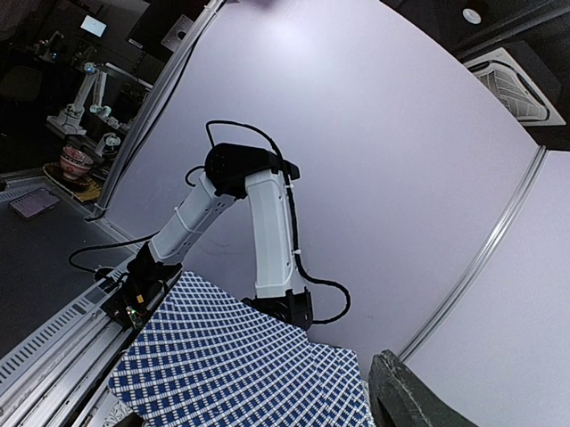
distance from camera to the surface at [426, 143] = 74 cm
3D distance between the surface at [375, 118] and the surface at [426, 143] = 16 cm
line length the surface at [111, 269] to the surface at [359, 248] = 63 cm
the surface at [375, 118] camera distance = 73 cm
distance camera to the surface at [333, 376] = 10 cm
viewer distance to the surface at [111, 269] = 62 cm
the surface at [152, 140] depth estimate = 74 cm
